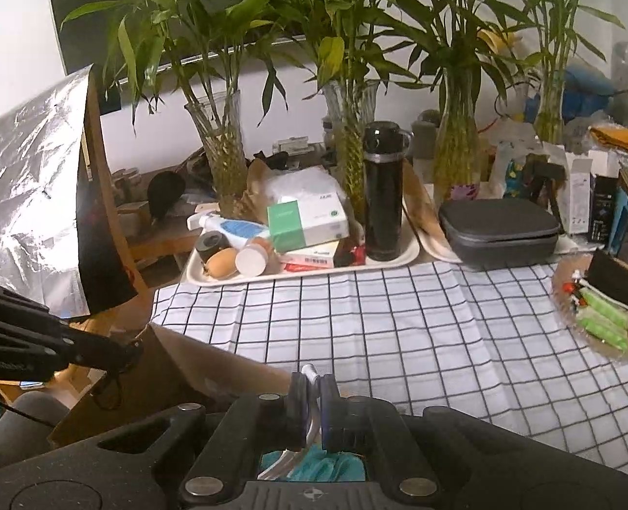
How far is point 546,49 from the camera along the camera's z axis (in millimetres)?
571

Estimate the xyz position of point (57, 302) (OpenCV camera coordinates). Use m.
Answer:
(-0.535, 0.083, 0.619)

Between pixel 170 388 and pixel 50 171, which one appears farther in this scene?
pixel 50 171

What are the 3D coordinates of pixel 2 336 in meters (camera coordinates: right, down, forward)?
(-0.187, 0.042, 0.155)

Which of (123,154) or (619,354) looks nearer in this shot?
(619,354)

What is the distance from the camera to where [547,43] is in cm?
56.1

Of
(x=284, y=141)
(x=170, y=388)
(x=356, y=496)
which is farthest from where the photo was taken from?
(x=284, y=141)

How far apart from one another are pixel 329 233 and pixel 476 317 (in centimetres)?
28.4

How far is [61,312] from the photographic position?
24.76 inches

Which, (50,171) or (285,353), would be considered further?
(50,171)

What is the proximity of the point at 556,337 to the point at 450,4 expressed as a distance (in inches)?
24.84

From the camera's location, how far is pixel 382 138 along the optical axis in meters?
0.53

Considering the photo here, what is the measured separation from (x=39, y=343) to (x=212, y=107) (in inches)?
22.07

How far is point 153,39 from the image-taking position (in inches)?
19.98

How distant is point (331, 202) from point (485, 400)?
41.5cm

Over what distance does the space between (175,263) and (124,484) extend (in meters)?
1.12

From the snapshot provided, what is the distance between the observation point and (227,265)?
2.093 feet

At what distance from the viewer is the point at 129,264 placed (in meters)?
0.86

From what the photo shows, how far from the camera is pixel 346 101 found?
2.047 feet

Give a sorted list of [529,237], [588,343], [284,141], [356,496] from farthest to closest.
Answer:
[284,141] → [529,237] → [588,343] → [356,496]

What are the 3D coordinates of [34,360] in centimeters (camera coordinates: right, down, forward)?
(-16.7, 5.7, 16.3)

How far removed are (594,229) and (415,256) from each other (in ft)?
1.34

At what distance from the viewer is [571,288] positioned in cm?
50.4
